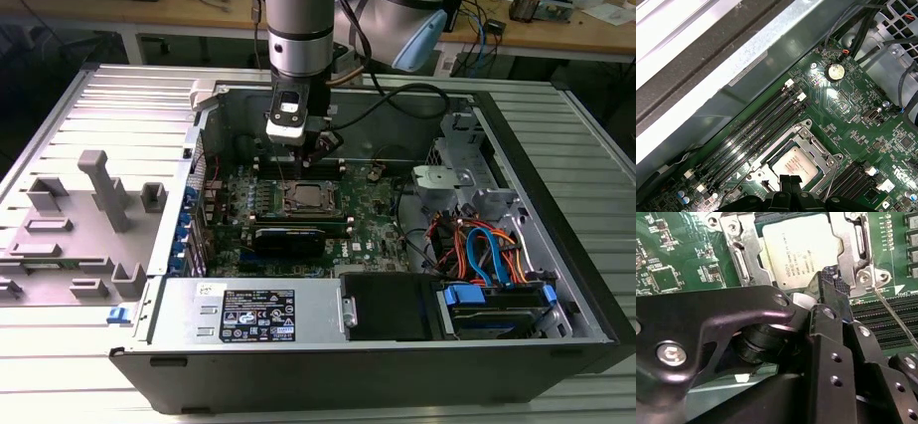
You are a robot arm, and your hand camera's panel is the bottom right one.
Estimate the distance that separates the cpu cover at <857, 237> and point <651, 294>. Report lengths in millimeters.
142

Estimate the distance that separates point <797, 270> and point <787, 254>. Report lengths in millimeters.
12

Estimate the distance that separates point <723, 294> and point <893, 273>. Report lengths in millimeters.
128

Estimate the distance that separates point <852, 393> and point <690, 261>. Report lengths in millimeters.
155

